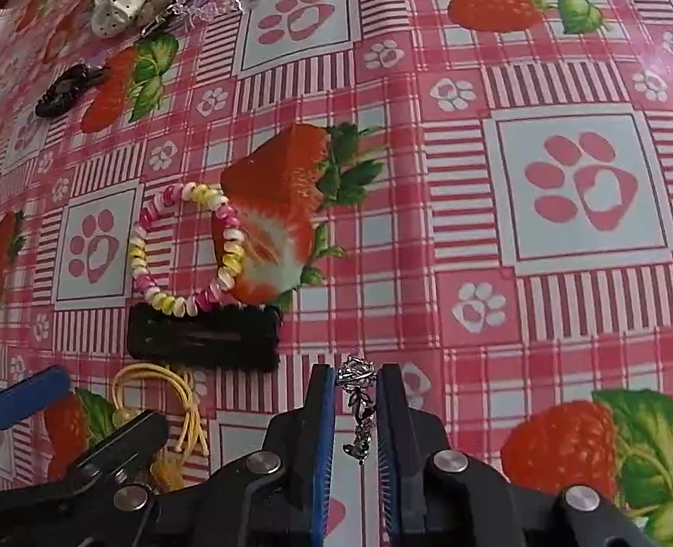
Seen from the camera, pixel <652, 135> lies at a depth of 14.4 centimeters.
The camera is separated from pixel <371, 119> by 18.6 centimeters.
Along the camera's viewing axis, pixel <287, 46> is 21.2 centimeters out.
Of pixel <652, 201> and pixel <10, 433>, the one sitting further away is pixel <10, 433>.
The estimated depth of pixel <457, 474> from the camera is 6.8 centimeters.
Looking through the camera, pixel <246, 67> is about 22.0 centimeters away.
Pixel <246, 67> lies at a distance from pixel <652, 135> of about 21.0 centimeters.
